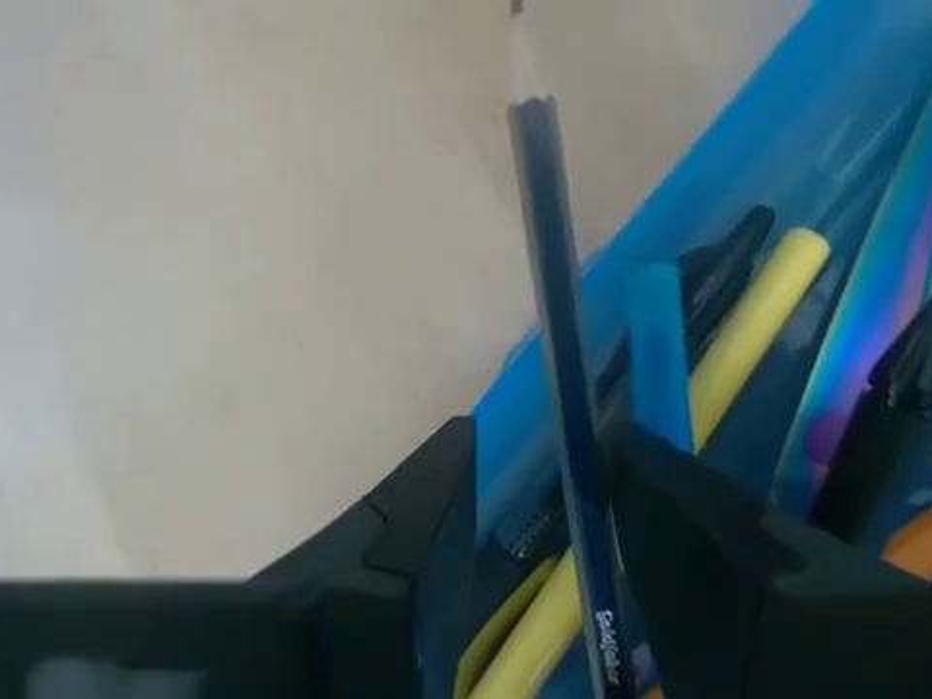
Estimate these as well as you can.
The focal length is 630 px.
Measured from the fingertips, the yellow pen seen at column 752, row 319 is 41 millimetres away.
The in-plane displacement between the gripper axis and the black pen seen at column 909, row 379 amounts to 54 millimetres right and 18 millimetres up.
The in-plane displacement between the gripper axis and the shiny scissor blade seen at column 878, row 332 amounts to 55 millimetres right and 21 millimetres up.
